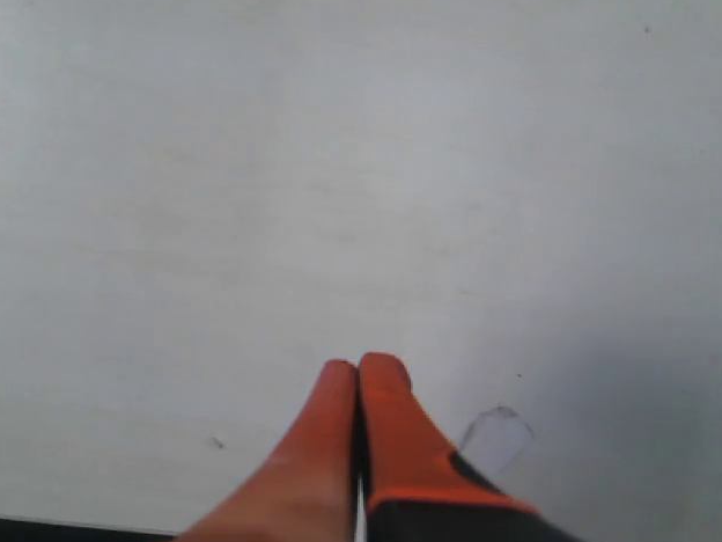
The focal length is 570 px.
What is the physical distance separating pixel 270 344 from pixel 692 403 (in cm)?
15.1

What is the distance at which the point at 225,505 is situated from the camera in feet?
0.232

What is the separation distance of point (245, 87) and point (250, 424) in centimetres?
11.5

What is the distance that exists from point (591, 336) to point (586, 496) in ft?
0.192

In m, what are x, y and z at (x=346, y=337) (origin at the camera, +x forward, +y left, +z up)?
(0.198, 0.005, -0.023)

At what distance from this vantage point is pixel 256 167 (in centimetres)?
18.8

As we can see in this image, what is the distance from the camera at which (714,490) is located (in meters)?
0.212

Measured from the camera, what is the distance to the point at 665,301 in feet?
0.660

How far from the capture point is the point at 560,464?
208 millimetres

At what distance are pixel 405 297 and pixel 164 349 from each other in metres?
0.084

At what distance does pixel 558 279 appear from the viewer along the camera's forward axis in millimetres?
198

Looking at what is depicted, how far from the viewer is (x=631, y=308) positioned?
0.201 meters

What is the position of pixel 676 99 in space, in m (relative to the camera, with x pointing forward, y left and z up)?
(0.190, -0.104, 0.057)

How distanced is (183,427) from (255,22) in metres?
0.138

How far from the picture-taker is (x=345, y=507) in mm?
69

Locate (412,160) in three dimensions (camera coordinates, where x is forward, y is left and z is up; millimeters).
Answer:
(190, -17, 37)

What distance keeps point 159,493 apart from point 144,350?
52 millimetres

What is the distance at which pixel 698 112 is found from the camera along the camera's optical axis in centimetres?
19.1
